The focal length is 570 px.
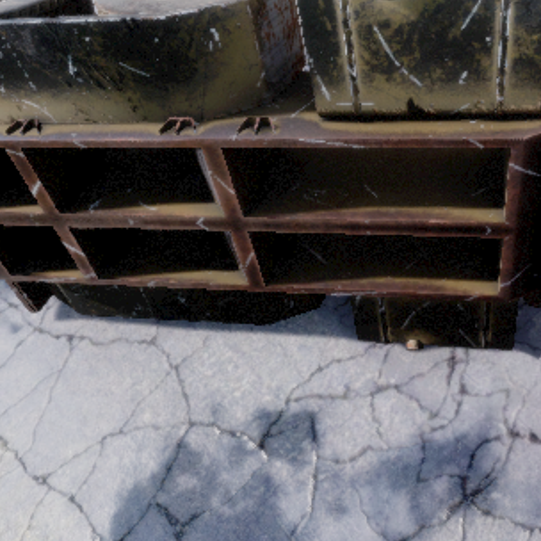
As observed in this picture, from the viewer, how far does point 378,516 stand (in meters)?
4.22

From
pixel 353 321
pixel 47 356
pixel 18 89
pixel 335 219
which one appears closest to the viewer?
pixel 335 219

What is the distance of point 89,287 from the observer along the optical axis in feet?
18.5

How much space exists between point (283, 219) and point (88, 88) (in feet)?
5.05

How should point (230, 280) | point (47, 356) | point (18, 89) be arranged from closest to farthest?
point (18, 89) → point (230, 280) → point (47, 356)

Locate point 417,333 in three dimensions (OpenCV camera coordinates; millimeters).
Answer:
(1298, 550, 4824)

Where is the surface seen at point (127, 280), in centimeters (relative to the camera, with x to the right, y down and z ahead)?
(-114, 8, 505)

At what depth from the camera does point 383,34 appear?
3122 mm

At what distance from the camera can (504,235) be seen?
3591 mm

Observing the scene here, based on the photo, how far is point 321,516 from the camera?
4347mm

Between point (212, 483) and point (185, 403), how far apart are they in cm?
78

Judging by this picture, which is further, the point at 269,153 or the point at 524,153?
the point at 269,153

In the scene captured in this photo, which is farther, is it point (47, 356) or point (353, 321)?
point (47, 356)

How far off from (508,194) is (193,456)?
3305 millimetres

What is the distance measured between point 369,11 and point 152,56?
1418 mm

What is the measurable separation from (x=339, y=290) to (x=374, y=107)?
1524 mm

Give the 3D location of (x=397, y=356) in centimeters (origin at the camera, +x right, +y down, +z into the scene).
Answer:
(115, 76, 493)

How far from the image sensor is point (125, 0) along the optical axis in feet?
13.1

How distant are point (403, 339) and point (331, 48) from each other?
8.66ft

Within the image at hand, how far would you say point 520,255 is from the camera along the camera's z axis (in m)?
3.71

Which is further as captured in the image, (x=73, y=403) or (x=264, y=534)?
(x=73, y=403)

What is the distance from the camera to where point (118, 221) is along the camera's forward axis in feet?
15.0

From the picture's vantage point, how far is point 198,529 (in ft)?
15.0
